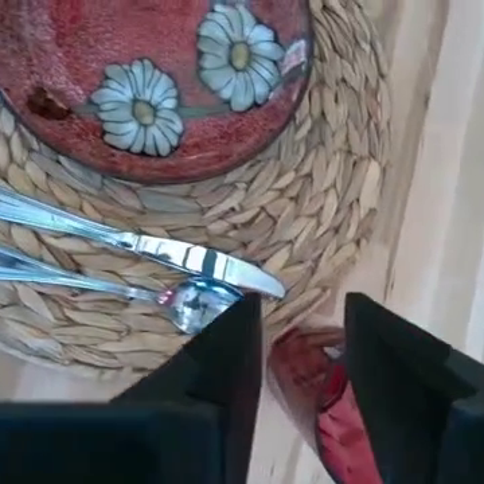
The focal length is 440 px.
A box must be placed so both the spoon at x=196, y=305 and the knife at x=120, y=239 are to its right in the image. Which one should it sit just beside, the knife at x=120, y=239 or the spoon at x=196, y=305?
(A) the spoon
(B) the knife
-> B
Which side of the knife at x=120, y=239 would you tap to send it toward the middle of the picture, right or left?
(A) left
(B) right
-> A
